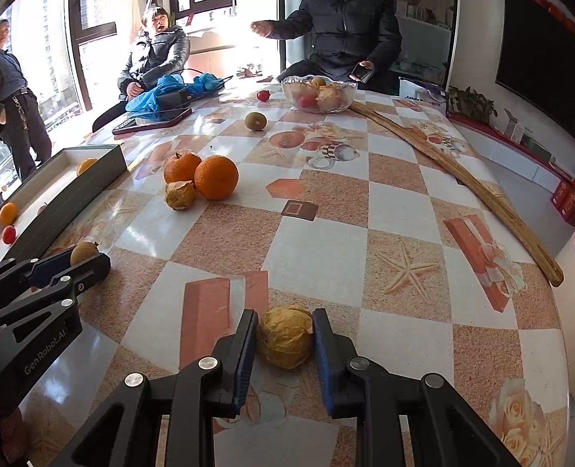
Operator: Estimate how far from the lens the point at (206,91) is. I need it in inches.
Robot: 18.5 inches
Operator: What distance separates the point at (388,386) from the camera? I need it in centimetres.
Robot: 5.9 centimetres
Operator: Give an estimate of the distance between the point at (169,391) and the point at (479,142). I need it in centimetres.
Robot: 213.0 centimetres
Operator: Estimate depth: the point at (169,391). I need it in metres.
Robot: 0.060 metres
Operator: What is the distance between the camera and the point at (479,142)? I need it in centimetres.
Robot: 137.2 centimetres
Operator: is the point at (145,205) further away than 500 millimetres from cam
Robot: No
